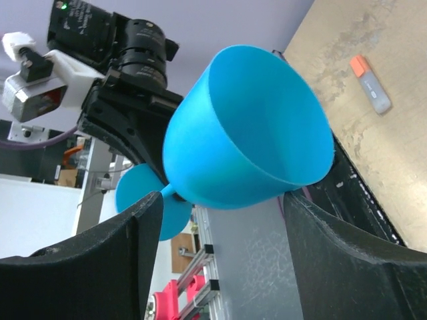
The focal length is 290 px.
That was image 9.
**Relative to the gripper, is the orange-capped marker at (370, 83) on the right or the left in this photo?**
Right

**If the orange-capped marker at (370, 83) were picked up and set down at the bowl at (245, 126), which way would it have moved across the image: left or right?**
Left

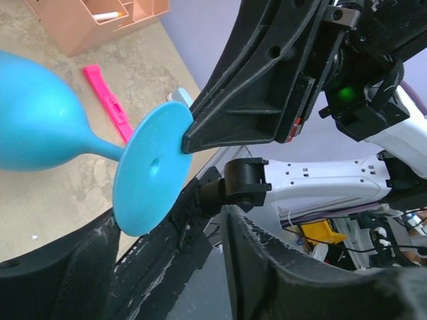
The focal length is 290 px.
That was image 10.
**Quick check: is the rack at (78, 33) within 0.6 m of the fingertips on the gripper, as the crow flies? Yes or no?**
Yes

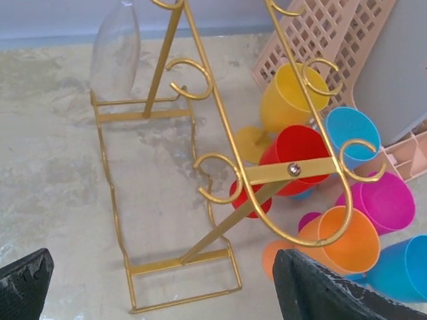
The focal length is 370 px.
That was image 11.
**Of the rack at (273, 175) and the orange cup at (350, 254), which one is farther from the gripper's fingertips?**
The orange cup

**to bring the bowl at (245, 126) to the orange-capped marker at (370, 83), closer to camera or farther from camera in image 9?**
Farther

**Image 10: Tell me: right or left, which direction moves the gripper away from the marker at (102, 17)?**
Right

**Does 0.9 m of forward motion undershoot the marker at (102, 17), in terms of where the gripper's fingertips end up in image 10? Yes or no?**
No

